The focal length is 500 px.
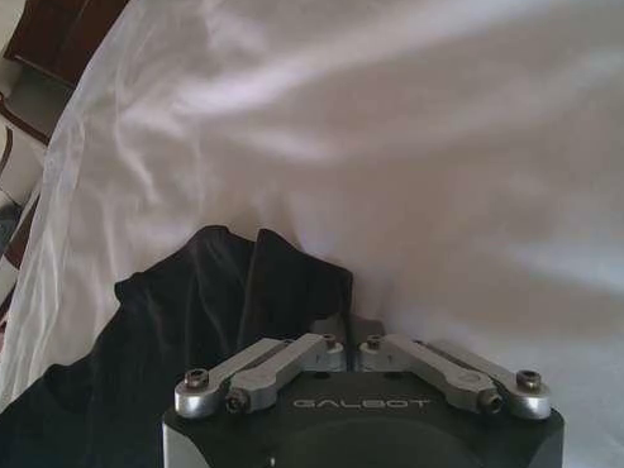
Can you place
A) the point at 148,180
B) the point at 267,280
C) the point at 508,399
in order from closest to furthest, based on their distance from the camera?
the point at 508,399
the point at 267,280
the point at 148,180

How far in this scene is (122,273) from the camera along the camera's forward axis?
50.4 cm

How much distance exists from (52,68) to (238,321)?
9.692 feet

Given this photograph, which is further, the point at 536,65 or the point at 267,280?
the point at 267,280

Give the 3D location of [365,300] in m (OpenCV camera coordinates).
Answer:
(0.025, 0.031, 0.234)

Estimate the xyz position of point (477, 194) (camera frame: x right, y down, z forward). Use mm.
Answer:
(68, -16, 201)

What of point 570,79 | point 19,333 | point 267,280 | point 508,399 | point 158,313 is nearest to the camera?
point 508,399

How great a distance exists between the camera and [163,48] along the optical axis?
678 millimetres

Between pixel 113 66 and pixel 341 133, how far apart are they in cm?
87.9

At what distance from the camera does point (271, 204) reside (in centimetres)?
33.5

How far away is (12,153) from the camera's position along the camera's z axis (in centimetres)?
335.1

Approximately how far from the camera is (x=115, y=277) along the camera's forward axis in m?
0.514

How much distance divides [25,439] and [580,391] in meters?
0.511

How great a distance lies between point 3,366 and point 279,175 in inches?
27.47

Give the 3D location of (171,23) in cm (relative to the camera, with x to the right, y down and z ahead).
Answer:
(-20.7, -31.1, 72.1)

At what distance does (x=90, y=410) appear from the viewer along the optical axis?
44.4cm

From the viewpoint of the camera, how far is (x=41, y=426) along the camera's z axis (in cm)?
48.2

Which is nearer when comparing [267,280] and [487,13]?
[487,13]

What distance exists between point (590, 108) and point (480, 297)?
0.078 m

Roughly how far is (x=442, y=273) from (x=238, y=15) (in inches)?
14.08

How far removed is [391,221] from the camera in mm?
238

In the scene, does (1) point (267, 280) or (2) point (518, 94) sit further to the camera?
(1) point (267, 280)

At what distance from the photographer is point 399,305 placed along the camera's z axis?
0.215m
